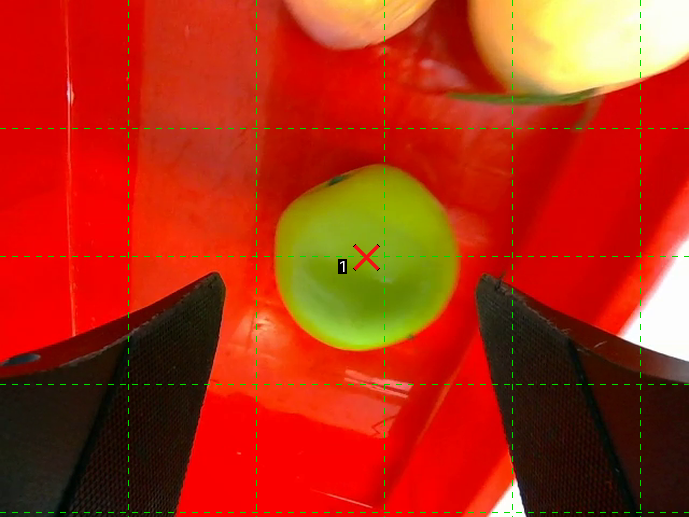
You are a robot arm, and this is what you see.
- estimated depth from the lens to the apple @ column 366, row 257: 16.0 centimeters
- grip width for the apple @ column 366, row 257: 7.9 centimeters
